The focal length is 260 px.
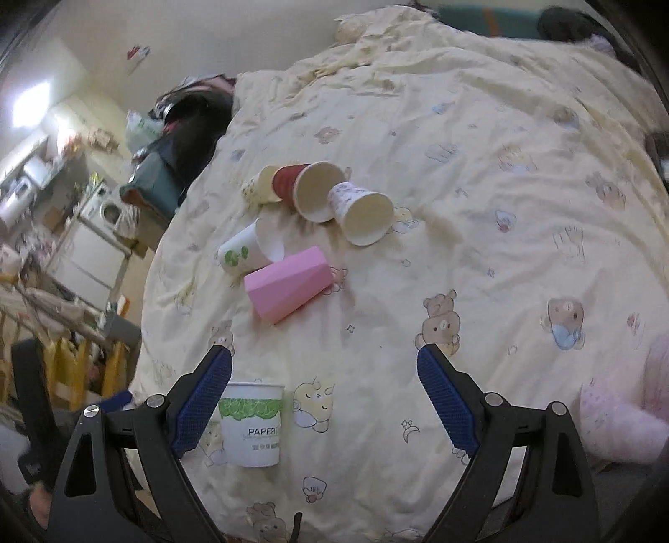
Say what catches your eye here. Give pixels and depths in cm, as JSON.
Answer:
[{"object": "washing machine", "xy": [111, 211], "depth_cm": 210.8}]

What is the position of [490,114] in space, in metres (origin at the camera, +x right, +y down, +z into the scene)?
(0.299, -0.294, 0.319)

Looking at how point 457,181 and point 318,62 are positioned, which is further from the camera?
point 318,62

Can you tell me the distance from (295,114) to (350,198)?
553 mm

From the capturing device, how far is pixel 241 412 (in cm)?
19.7

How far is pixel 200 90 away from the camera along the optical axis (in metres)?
0.913

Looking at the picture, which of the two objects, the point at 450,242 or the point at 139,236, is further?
the point at 139,236

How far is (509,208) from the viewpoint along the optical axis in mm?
239

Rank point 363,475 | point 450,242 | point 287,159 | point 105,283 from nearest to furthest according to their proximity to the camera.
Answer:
point 363,475 < point 450,242 < point 287,159 < point 105,283

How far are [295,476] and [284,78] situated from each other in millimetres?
1352

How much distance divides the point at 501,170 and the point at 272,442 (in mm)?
416

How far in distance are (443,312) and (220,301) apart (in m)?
0.317

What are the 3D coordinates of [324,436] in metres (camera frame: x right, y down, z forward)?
(0.001, 0.150, 0.210)

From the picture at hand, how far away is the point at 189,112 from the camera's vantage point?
35.41 inches

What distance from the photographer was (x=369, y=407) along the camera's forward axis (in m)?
0.210

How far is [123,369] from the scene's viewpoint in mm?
1145

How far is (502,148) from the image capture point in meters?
0.274

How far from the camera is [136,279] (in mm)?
1837
